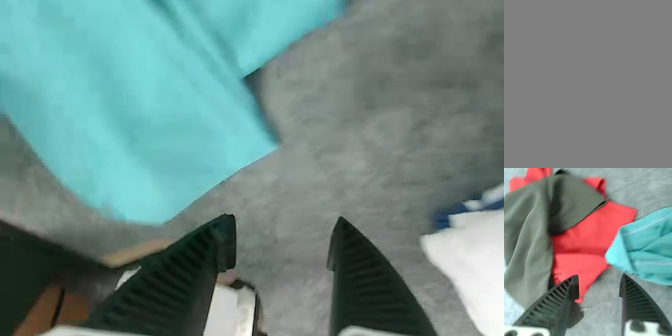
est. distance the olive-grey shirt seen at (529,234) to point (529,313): 16.1 cm
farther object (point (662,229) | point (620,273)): point (620,273)
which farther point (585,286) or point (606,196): point (606,196)
